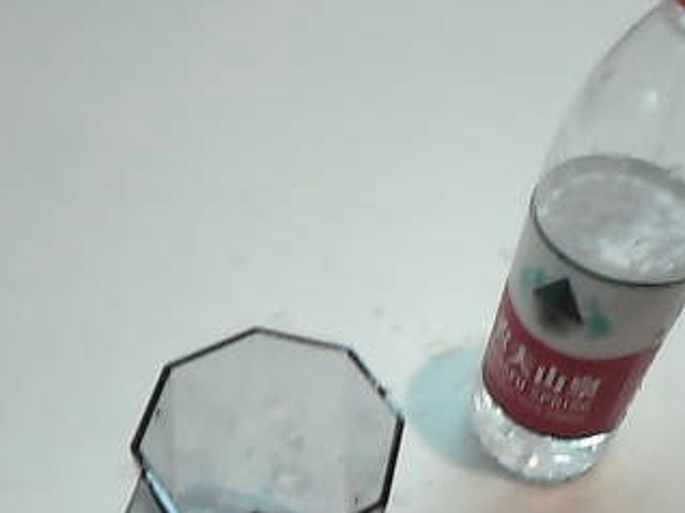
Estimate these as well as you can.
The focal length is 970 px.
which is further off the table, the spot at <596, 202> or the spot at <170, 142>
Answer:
spot at <596, 202>
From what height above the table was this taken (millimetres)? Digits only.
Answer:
351
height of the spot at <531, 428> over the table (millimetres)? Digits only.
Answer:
33
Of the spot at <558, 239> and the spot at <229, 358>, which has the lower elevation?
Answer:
spot at <229, 358>
